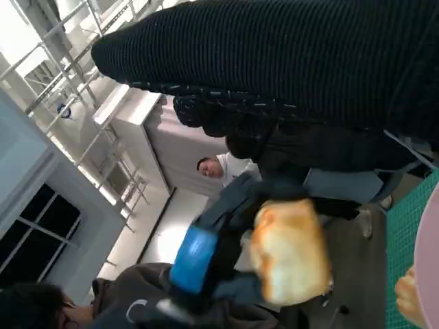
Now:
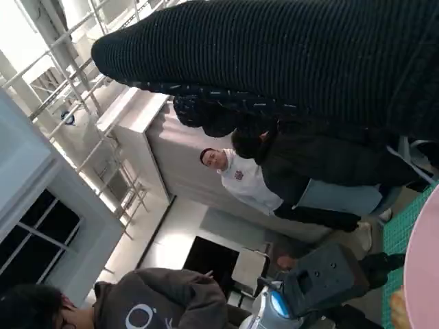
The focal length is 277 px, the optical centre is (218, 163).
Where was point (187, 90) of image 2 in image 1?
on the gripper
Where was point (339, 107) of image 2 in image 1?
on the gripper
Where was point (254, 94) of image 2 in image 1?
on the gripper
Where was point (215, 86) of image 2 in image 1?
on the gripper
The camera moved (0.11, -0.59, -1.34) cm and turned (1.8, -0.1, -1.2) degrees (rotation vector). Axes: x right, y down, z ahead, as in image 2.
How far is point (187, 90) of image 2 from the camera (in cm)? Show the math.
Match in image 1: it moves with the camera, so can't triangulate
Estimated depth ≈ 7.6 cm
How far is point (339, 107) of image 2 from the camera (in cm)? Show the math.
Match in image 1: it moves with the camera, so can't triangulate
Estimated depth ≈ 6.2 cm
